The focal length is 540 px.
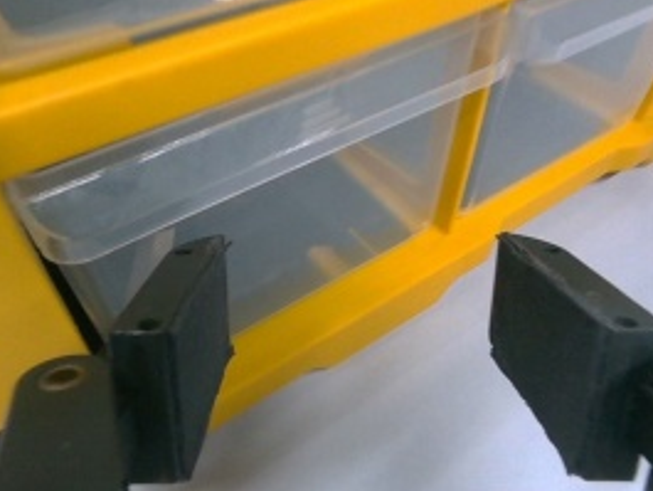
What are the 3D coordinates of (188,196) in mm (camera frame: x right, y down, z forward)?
(-26, -9, 100)

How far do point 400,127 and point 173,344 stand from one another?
9.6cm

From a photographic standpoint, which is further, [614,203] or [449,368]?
[614,203]

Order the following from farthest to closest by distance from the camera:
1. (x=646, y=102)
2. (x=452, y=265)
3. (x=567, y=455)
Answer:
(x=646, y=102)
(x=452, y=265)
(x=567, y=455)

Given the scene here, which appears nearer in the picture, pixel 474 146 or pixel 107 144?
pixel 107 144

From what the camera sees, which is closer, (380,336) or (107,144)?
(107,144)

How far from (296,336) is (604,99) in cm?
15.5

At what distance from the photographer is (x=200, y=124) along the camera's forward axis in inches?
3.84

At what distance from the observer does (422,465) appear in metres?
0.159

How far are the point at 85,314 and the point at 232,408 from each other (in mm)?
70

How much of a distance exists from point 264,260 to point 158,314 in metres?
0.073

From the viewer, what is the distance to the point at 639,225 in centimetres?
22.9

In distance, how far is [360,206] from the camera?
0.157 metres

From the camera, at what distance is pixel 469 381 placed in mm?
178

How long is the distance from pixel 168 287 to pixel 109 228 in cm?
2.1

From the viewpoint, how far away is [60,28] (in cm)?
7.9

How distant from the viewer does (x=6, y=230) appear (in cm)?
7.8

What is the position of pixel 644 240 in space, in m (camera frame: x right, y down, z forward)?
(0.132, -0.002, 0.223)

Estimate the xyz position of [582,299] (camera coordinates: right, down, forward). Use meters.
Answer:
(0.038, 0.008, 0.079)

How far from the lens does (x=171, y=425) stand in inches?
2.86

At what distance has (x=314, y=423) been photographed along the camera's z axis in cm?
16.6

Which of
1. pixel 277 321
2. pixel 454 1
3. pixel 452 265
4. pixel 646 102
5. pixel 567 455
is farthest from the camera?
pixel 646 102

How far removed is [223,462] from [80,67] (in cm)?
11.9
